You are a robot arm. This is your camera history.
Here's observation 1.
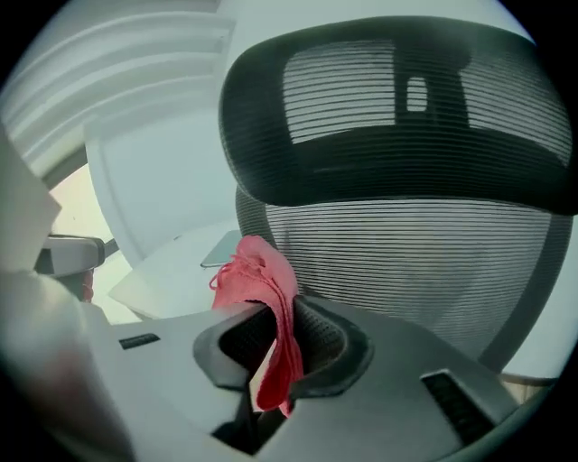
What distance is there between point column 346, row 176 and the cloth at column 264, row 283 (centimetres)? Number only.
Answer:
9.9
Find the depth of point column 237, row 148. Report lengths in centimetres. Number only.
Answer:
8.3
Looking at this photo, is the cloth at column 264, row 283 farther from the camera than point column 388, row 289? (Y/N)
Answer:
N.
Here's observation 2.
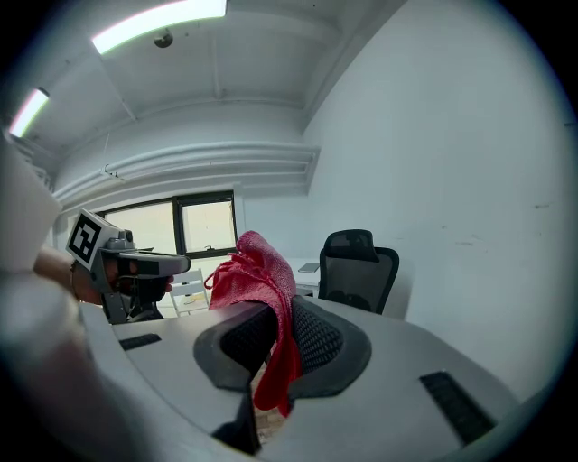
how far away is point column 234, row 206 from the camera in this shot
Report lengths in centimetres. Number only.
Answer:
166.3
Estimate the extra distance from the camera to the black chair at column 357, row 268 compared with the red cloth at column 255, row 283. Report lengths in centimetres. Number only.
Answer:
65.7
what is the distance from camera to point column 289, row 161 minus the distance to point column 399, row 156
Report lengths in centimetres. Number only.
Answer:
106.3
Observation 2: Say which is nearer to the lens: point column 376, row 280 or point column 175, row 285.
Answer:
point column 376, row 280
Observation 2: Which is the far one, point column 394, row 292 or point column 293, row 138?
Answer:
point column 293, row 138
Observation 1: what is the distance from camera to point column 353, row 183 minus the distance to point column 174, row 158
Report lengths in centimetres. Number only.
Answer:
-62.3
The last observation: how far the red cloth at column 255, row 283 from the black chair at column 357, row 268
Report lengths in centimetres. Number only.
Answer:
80.9
